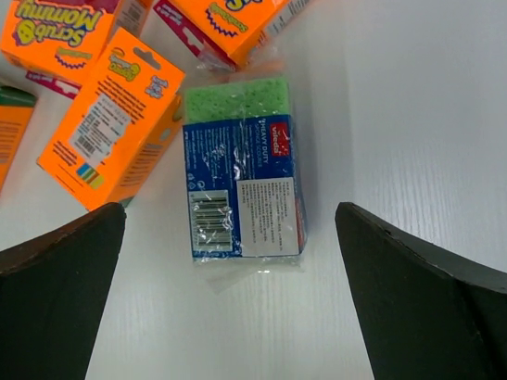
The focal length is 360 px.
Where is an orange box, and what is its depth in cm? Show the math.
Pixel: (120, 122)
Edge pixels: (71, 193), (163, 58)
Size in the image = sqrt((163 - 71)**2 + (193 - 58)**2) = 163 px
Physical size ~ 12.8 cm
Depth = focal length * physical size / size in the image = 360 * 12.8 / 163 = 28.3 cm
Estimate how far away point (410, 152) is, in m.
0.273
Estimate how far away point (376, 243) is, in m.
0.106
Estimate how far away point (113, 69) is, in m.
0.278
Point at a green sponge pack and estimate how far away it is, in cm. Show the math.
Pixel: (242, 178)
Edge pixels: (235, 82), (250, 257)
Size in the image = sqrt((250 - 235)**2 + (257 - 82)**2) = 176 px
Physical size ~ 11.5 cm
Depth = focal length * physical size / size in the image = 360 * 11.5 / 176 = 23.5 cm
